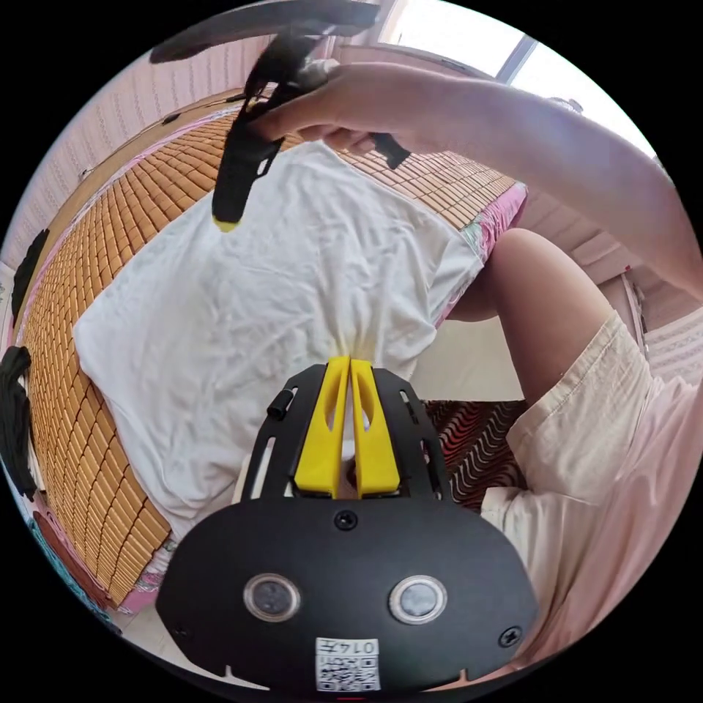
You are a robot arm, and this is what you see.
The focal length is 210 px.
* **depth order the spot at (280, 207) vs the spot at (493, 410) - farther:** spot at (493, 410)
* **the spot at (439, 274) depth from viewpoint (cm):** 23.1
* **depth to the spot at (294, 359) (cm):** 17.8
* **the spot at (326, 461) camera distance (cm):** 6.6
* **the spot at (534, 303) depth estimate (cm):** 24.2
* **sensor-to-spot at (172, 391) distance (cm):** 15.4
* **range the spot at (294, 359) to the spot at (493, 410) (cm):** 35.0
